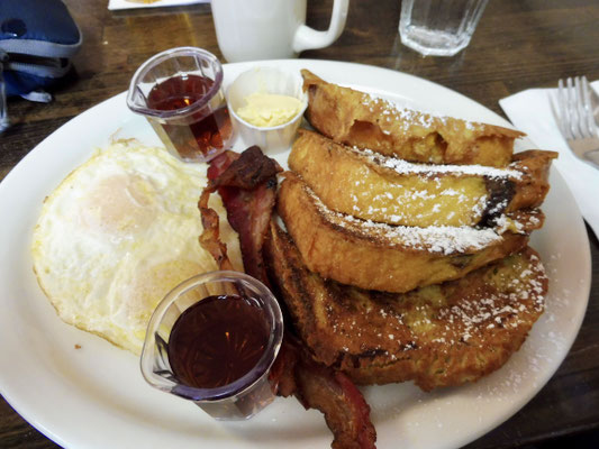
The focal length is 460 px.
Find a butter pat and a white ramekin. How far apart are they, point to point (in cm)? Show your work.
Butter pat: at (269, 109), depth ≈ 25.7 cm
White ramekin: at (272, 86), depth ≈ 27.5 cm
Offset across the image ≈ 1.8 cm
Depth offset = 27.5 - 25.7 = 1.8 cm
Total distance = √(offset across the image² + depth offset²) = √(1.8² + 1.8²) = 2.5 cm
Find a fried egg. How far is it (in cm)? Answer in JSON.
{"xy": [124, 239], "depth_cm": 23.2}
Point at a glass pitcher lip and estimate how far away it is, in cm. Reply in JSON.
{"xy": [241, 381], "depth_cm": 16.9}
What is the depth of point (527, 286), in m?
0.20
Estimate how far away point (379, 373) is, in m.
0.18
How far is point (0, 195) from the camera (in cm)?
23.8
